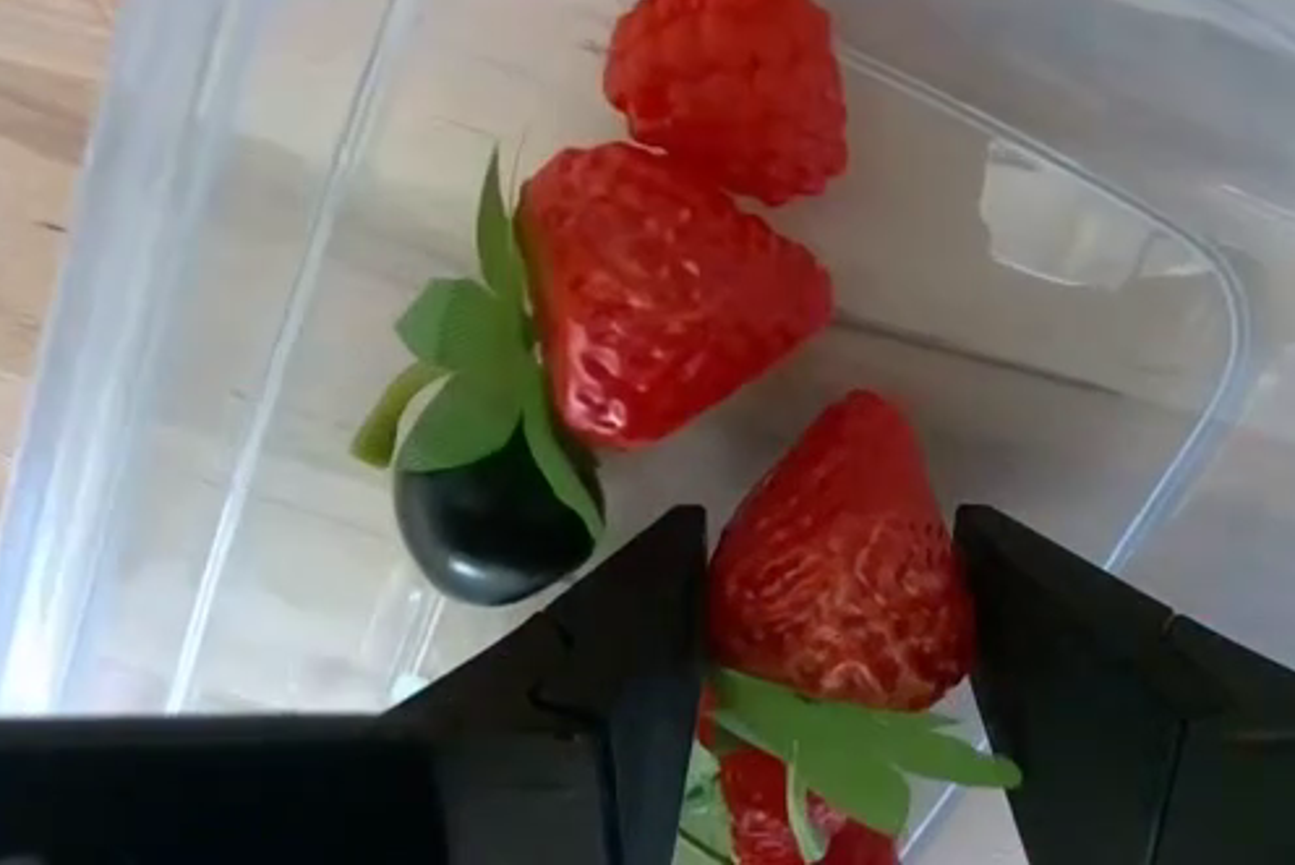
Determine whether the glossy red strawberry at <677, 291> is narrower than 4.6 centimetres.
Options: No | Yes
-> Yes
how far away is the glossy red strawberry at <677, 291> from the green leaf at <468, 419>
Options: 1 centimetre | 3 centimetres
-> 3 centimetres
